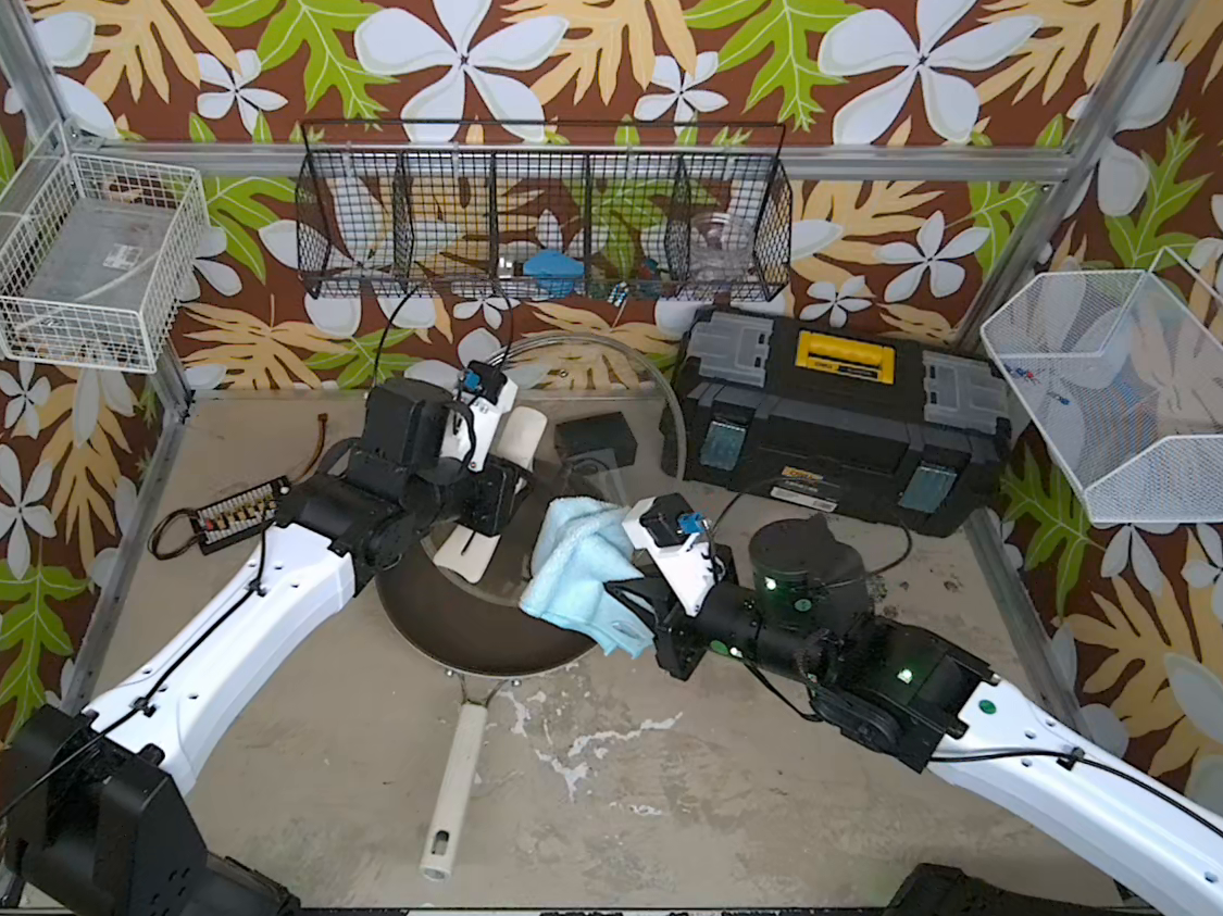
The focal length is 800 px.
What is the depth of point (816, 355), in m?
1.04
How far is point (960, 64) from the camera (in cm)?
88.3
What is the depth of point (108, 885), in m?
0.42
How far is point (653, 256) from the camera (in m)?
1.02
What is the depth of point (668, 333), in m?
1.17
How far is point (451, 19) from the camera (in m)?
0.85
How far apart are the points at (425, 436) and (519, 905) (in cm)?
50.1
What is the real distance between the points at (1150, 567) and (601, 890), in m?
0.67
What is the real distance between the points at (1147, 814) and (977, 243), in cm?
83.6
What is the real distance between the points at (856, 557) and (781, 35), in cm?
63.1
